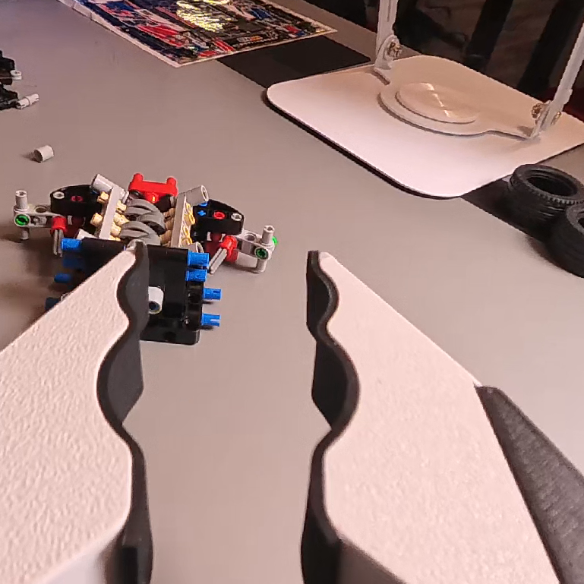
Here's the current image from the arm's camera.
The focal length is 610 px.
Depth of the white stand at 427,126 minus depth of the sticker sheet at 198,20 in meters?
-0.108 meters
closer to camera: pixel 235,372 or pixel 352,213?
Pixel 235,372
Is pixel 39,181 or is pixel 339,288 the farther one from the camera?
Pixel 39,181
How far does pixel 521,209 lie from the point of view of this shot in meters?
0.373 meters
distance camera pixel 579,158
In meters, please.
0.471 meters
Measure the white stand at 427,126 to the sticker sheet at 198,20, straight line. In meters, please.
0.246 meters
